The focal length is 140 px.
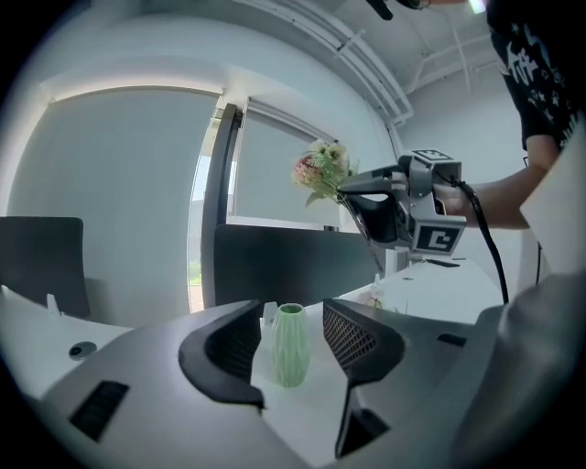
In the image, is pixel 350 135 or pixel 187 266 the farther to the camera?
pixel 350 135

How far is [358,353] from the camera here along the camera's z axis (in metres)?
0.068

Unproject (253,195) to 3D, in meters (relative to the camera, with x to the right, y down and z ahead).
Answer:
(-0.167, -0.168, 0.591)

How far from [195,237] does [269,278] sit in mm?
381

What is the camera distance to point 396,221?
166 millimetres

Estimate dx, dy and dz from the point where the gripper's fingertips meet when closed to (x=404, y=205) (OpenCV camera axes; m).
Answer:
(0.130, -0.087, 0.030)

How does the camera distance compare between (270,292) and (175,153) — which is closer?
(270,292)

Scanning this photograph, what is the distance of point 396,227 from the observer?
0.535ft

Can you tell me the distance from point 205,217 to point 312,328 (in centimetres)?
55.0

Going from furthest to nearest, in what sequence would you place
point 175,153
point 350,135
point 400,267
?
point 400,267
point 350,135
point 175,153

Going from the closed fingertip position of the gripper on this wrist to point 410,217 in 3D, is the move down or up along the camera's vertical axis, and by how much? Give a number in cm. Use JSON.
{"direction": "up", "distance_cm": 7.1}

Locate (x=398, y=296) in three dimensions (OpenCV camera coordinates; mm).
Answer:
(408, 238, 420)

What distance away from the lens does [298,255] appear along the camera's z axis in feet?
1.246

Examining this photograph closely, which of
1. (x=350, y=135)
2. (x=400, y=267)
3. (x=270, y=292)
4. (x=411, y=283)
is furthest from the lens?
(x=400, y=267)

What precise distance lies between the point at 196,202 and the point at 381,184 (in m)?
0.617

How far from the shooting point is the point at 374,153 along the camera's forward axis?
3.169 ft

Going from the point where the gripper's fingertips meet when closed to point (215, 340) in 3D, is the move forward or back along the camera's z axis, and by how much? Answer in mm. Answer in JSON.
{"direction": "back", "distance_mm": 52}

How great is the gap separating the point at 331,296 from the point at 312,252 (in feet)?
0.588

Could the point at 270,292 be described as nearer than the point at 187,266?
Yes

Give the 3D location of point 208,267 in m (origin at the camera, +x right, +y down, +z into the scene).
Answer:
(-0.335, 0.141, 0.507)

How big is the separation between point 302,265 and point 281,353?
258mm

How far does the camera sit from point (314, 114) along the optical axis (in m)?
0.691

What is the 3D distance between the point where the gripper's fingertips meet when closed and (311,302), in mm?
332

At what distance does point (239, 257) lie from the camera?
302 millimetres

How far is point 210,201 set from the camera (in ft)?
1.749

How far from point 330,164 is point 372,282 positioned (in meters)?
0.592

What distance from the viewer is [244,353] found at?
82 millimetres
